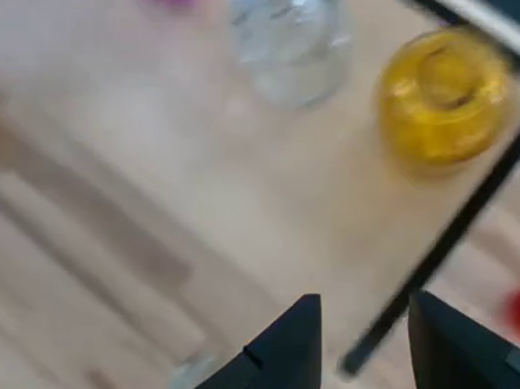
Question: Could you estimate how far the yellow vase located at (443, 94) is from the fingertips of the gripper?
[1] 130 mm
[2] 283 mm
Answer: 1

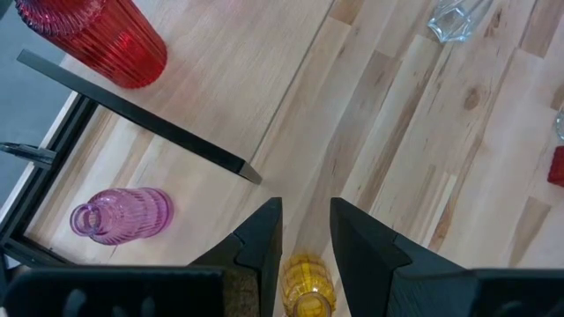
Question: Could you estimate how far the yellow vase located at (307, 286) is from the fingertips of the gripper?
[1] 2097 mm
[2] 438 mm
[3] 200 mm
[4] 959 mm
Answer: 3

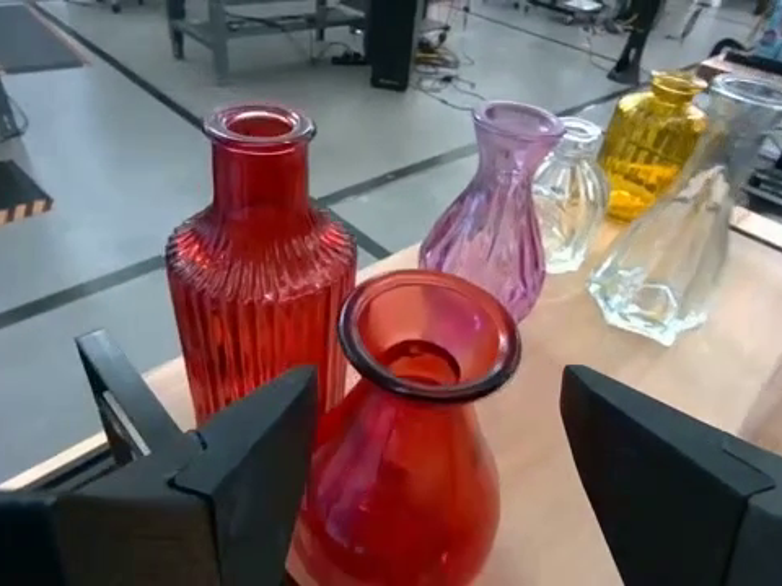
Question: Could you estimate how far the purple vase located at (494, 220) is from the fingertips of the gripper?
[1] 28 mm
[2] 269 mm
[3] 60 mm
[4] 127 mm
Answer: 4

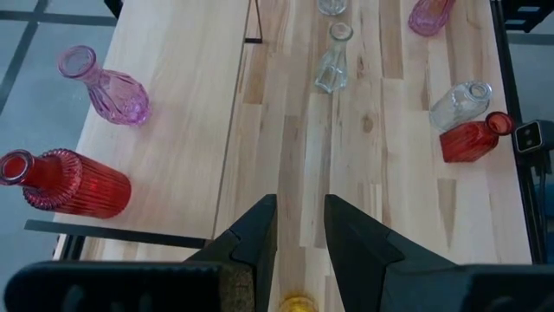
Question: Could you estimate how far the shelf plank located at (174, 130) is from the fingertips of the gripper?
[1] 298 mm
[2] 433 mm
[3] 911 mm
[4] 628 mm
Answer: 1

